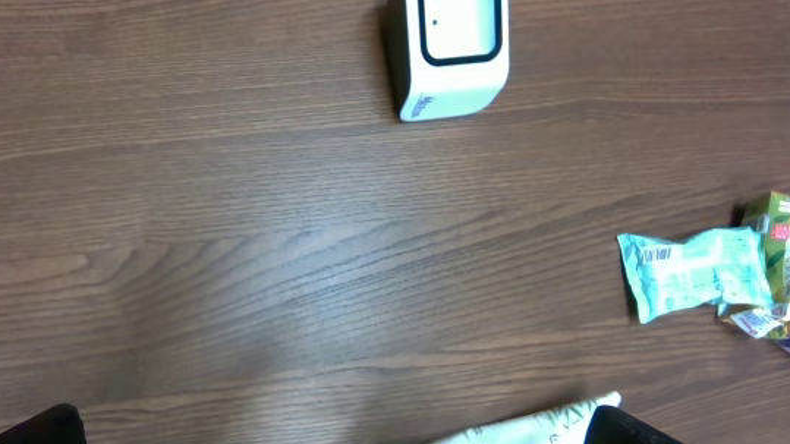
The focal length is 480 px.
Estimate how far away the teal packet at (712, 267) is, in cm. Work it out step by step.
True size ≈ 13.5 cm
Endpoints: (627, 279), (762, 260)
Size in pixels = √((762 - 627)² + (279 - 260)²) = 136 px
Depth = focal length × true size / size in pixels = 480 × 13.5 / 136 = 47.6 cm
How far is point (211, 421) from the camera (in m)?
0.393
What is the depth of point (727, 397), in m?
0.471
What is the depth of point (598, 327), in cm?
45.6
